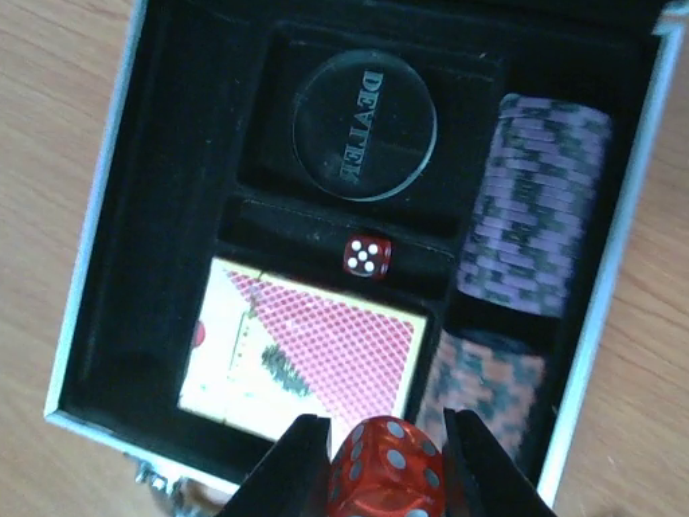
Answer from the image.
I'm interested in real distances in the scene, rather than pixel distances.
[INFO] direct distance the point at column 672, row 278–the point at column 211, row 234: 191 millimeters
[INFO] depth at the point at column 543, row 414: 176 millimeters
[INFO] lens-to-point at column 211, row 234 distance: 237 millimeters
